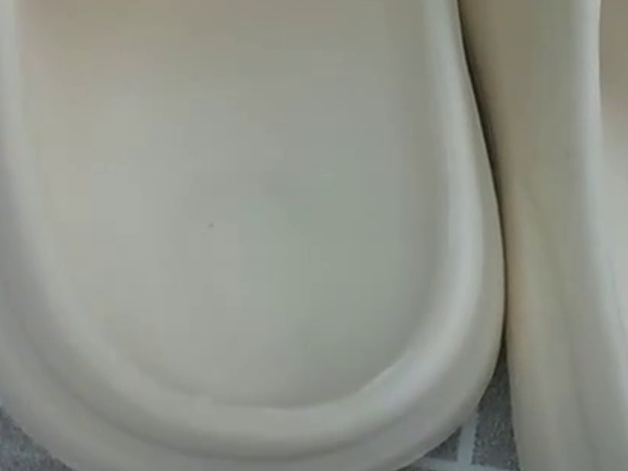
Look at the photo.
- At what distance from the camera does the spot at column 223, row 136 appear? Roughly is fine.
- Roughly 271 millimetres from the viewpoint.
- At what distance from the camera does the spot at column 442, row 265 appear? Roughly is fine.
- Roughly 237 millimetres from the viewpoint.
- At what distance from the camera does the spot at column 316, row 349 appear? Roughly is fine.
- Roughly 235 millimetres from the viewpoint.
